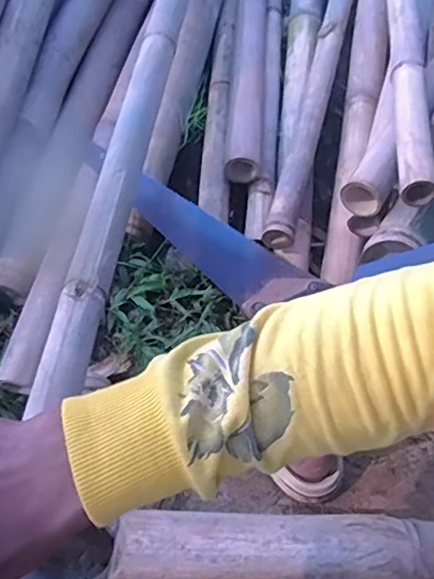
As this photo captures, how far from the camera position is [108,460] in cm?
25.1

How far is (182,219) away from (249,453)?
0.623 metres

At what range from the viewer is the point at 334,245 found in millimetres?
879

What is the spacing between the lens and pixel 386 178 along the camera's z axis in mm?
682

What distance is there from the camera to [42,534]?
0.848 feet

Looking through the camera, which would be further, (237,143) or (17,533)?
(237,143)

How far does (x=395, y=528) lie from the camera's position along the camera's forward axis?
57.2 centimetres

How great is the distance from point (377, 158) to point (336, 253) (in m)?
0.179

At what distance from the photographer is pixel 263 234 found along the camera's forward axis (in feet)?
2.720

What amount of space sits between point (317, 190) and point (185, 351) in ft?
2.543

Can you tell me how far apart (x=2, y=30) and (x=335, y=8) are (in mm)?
605

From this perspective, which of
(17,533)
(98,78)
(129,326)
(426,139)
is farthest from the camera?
(98,78)

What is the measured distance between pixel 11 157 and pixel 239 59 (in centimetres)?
44.7

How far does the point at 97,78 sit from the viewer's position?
3.302 ft

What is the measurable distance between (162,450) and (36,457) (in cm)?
5.9

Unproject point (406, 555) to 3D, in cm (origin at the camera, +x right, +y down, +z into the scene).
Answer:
(19.2, 27.0, 55.5)

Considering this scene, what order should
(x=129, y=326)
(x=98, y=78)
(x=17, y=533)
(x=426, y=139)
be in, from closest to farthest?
1. (x=17, y=533)
2. (x=426, y=139)
3. (x=129, y=326)
4. (x=98, y=78)

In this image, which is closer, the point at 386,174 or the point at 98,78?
the point at 386,174

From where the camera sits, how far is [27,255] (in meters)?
0.854

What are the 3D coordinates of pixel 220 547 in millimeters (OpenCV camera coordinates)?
(5, 252, 538)

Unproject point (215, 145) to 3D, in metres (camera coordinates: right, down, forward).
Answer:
(0.000, -0.239, 0.953)

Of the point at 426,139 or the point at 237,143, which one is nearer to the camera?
the point at 426,139

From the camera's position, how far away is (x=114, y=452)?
0.251 meters
